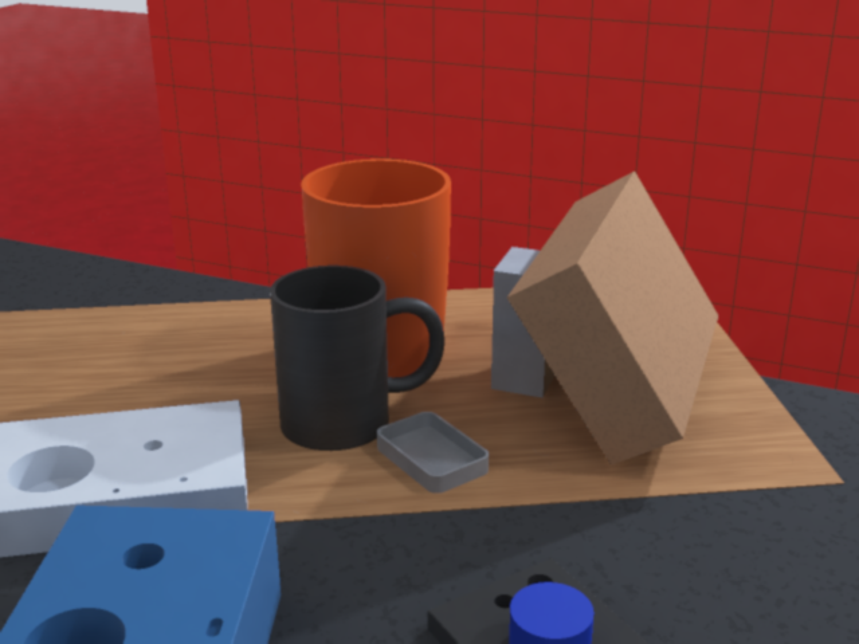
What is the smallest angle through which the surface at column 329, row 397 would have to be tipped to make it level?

90°.

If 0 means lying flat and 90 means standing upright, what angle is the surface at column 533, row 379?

90°.

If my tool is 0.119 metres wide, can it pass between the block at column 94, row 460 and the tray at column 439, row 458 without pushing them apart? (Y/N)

N.

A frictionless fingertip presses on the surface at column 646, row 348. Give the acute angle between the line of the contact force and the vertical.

56°.

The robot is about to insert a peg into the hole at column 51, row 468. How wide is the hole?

0.046 metres.

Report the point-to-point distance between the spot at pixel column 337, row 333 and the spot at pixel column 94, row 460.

0.151 metres.

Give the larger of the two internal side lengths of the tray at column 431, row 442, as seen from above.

0.061 metres.

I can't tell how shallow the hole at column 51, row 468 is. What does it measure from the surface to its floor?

0.022 metres.

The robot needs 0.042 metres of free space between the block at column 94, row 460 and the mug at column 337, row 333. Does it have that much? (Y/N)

N.

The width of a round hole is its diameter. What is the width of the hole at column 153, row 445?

0.011 metres.

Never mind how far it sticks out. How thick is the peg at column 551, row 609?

0.037 metres.

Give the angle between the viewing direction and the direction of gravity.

64°.

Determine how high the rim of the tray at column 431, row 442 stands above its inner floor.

0.010 metres.

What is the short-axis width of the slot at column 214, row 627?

0.006 metres.

